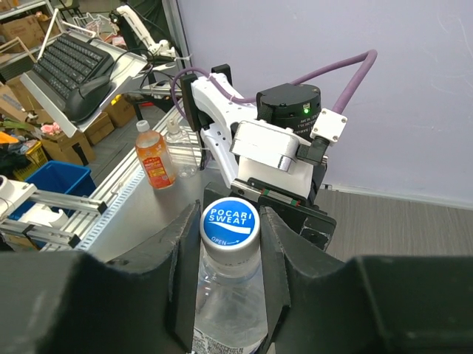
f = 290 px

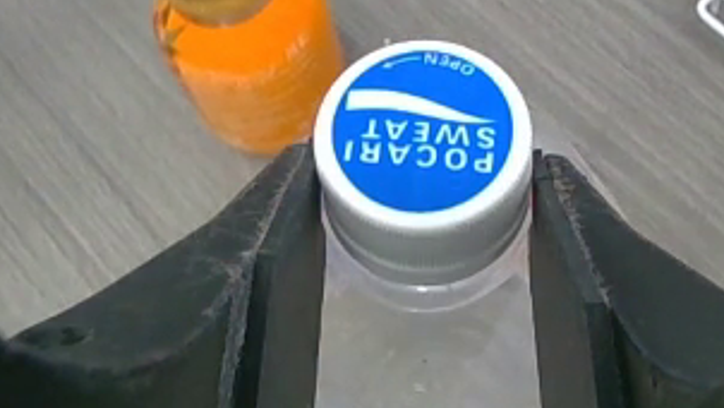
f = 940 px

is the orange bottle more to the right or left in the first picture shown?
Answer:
left
